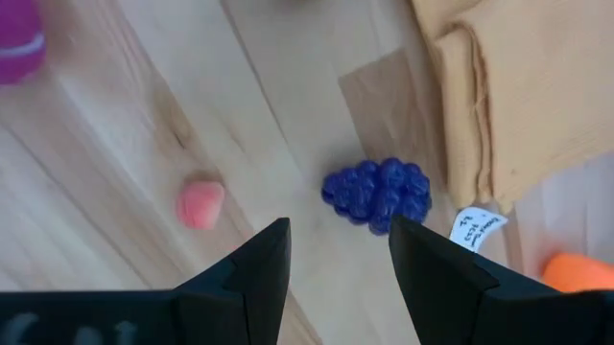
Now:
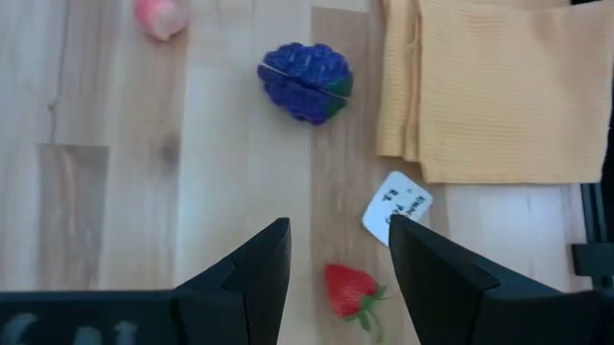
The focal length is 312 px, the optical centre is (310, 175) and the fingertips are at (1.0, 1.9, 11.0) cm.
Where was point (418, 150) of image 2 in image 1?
[493, 193]
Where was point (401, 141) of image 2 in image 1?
[475, 189]
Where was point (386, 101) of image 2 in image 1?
[454, 160]
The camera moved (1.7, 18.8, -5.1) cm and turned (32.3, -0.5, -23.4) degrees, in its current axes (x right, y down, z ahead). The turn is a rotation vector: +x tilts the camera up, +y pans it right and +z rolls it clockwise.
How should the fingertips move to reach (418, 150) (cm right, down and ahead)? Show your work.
Match in image 1: (493, 193)
Lens distortion: small
Without the rotation = (493, 193) rotated by (-32.3, 0.5, 23.4) degrees = (483, 502)
Shift in y = 502 - 150 = 352 px
Pixels from centre = 502 - 175 = 327 px
Depth = (focal length × move down - pixels from centre × move ahead) / shift = (312 × 18.8 - 327 × (-5.1)) / 352 = (5865.6 - (-1667.7)) / 352 = 7533.3 / 352 = 21.4 cm
Right of the camera = (x - centre x) × depth / focal length = (418 - 310) × 21.4 / 312 = 7.4 cm
Down from the camera = (y - centre y) × depth / focal length = (150 - 175) × 21.4 / 312 = -1.7 cm
Offset = (right, down, depth) - fingertips = (7.4, -1.7, 21.4) - (1.0, 1.9, 11.0) = (6.4, -3.6, 10.4) cm
Would closing now pinch that exact spot? no
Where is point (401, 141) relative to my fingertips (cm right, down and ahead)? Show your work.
Match in image 1: (475, 189)
Lens distortion: small
Without the rotation = (475, 189) rotated by (-32.3, 0.5, 23.4) degrees = (460, 484)
Shift in y = 484 - 141 = 343 px
Pixels from centre = 484 - 175 = 309 px
Depth = (focal length × move down - pixels from centre × move ahead) / shift = (312 × 18.8 - 309 × (-5.1)) / 343 = (5865.6 - (-1575.9)) / 343 = 7441.5 / 343 = 21.7 cm
Right of the camera = (x - centre x) × depth / focal length = (401 - 310) × 21.7 / 312 = 6.3 cm
Down from the camera = (y - centre y) × depth / focal length = (141 - 175) × 21.7 / 312 = -2.4 cm
Offset = (right, down, depth) - fingertips = (6.3, -2.4, 21.7) - (1.0, 1.9, 11.0) = (5.3, -4.3, 10.7) cm
Would closing now pinch that exact spot? no
